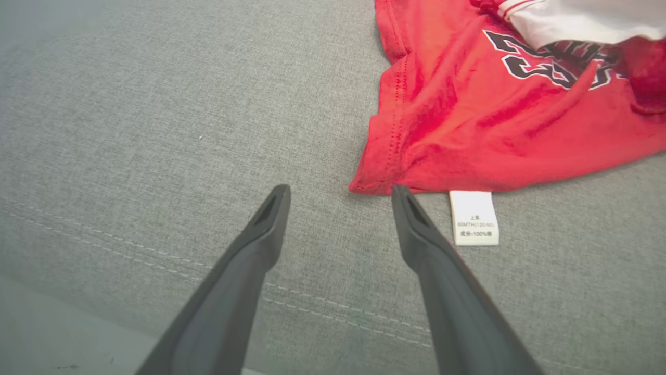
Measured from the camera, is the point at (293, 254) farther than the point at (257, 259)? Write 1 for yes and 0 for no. 1
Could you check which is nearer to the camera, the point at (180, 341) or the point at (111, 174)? point at (180, 341)
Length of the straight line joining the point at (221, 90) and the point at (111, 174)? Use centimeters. 8.3
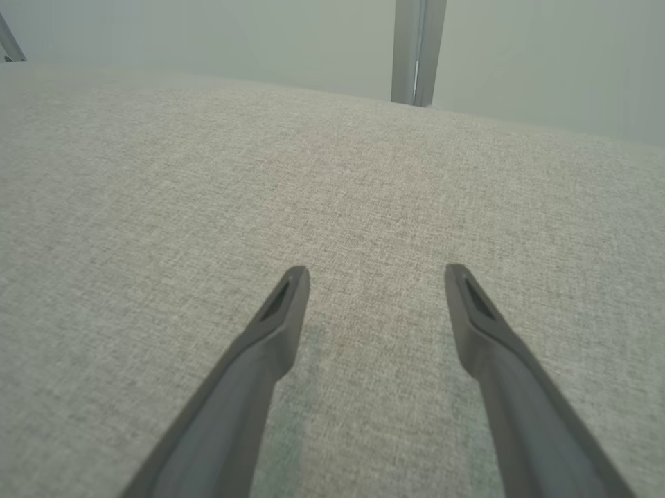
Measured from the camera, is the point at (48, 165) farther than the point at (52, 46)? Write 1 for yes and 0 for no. 0
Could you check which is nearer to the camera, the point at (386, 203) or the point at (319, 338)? point at (319, 338)
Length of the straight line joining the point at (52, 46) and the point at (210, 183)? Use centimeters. 99.5
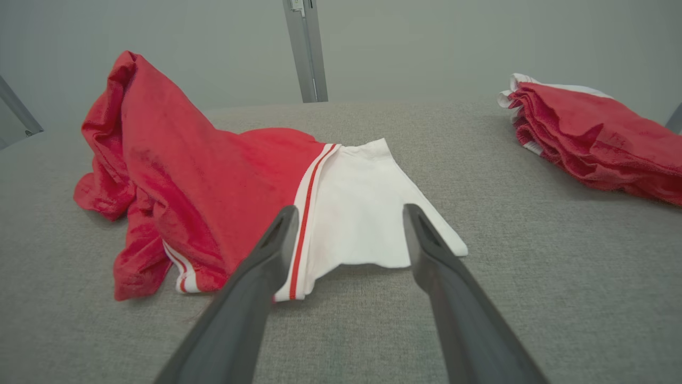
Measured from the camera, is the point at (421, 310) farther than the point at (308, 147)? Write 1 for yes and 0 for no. 0
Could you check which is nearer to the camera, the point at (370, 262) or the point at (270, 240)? point at (270, 240)
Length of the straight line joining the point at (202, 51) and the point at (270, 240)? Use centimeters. 78.1
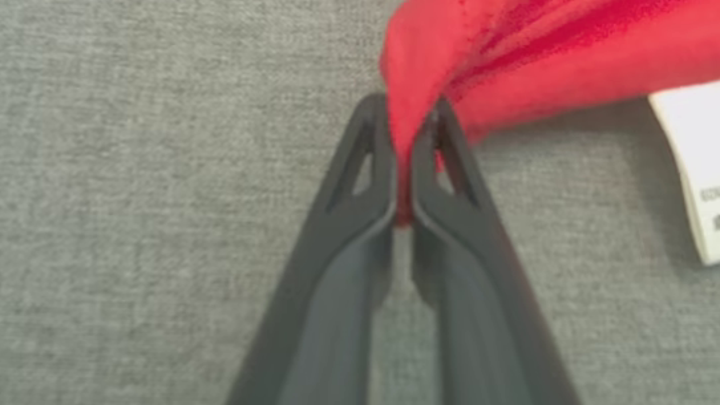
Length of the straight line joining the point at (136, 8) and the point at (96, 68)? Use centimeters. 1.5
